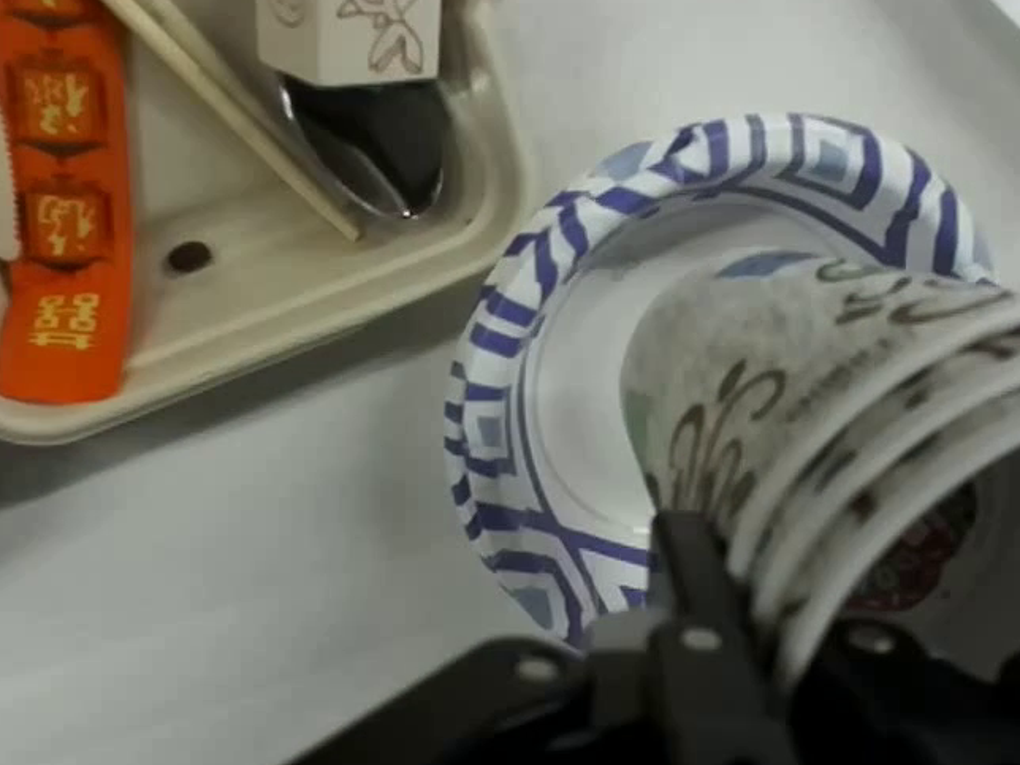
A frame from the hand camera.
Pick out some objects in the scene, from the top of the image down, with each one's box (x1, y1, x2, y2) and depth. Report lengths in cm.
- black spoon: [280, 76, 450, 219], 26.5 cm
- blue patterned paper plate: [443, 114, 990, 643], 32.6 cm

